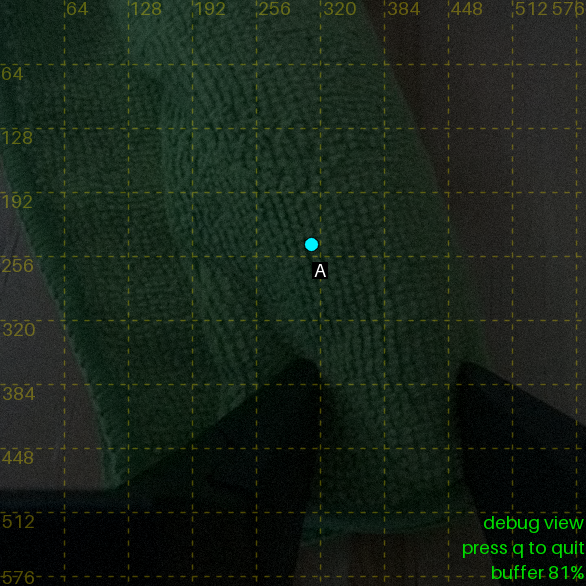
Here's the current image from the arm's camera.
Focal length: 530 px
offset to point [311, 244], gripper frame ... Left by 1.7 centimeters / up by 3.0 centimeters / forward by 0.4 centimeters.
